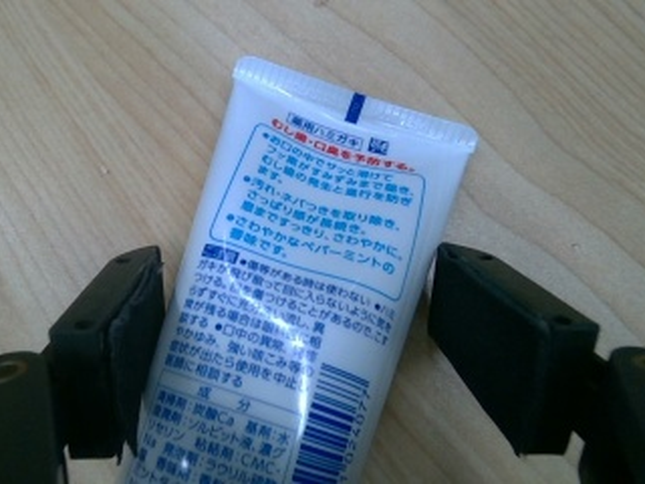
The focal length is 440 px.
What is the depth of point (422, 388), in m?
0.104
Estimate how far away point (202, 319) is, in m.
0.085
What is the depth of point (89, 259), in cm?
10.9
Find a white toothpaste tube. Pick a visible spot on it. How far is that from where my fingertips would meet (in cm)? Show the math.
Where the fingertips would meet: at (295, 267), depth ≈ 11.2 cm
White toothpaste tube: at (337, 168), depth ≈ 10.1 cm
Ahead = object depth − fingertip depth = 10.1 − 11.2 = -1.1 cm
Right of the fingertips ≈ 0.9 cm
Down from the fingertips ≈ -2.3 cm
Total distance = √(ahead² + right² + down²) = √((-1.1)² + 0.9² + (-2.3)²) = 2.7 cm
